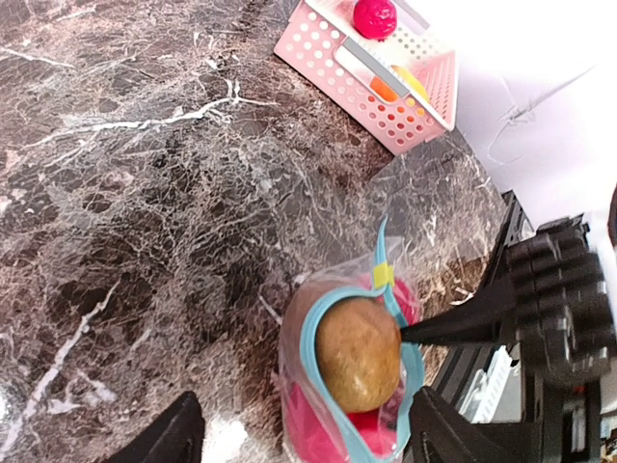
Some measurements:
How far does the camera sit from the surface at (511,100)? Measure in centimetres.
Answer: The surface at (511,100) sits about 49.7 cm away.
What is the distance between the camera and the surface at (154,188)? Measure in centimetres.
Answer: Around 21.5 cm.
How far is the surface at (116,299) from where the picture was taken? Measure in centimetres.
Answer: It's 17.8 cm away.
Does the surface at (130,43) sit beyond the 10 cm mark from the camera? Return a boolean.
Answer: True
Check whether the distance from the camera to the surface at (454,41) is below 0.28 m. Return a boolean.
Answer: False
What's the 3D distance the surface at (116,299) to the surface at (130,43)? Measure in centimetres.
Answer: Just about 22.8 cm.
